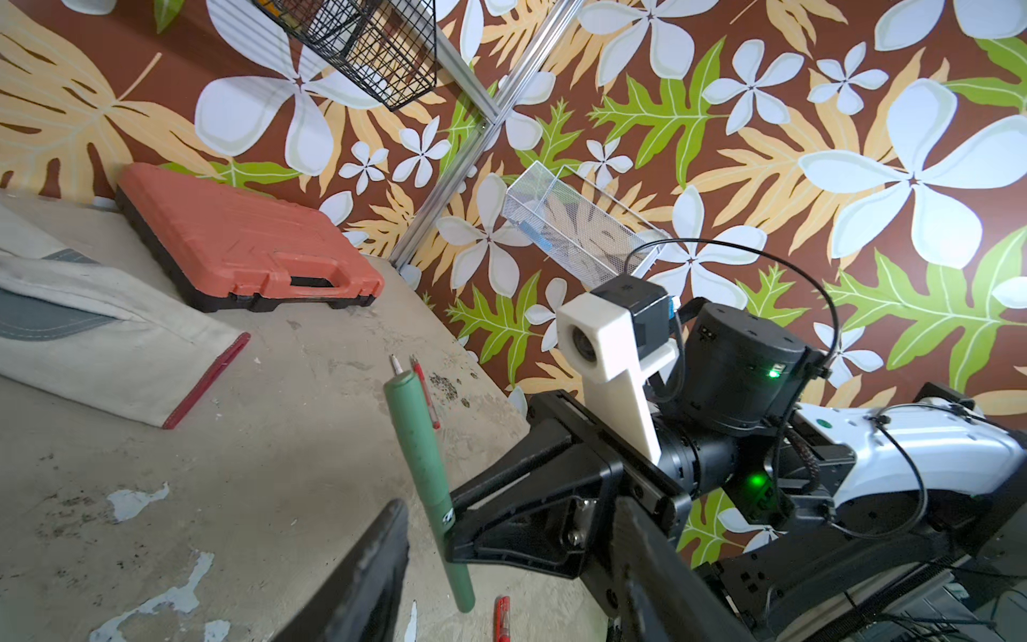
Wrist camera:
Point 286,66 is 8.6 inches above the table.
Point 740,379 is 12.1 inches above the table.
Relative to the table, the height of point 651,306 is 11.9 inches.
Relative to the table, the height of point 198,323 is 0.7 inches.
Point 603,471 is 9.3 inches above the table.
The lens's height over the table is 11.9 inches.
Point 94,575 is 0.0 inches above the table.
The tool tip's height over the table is 9.5 inches.
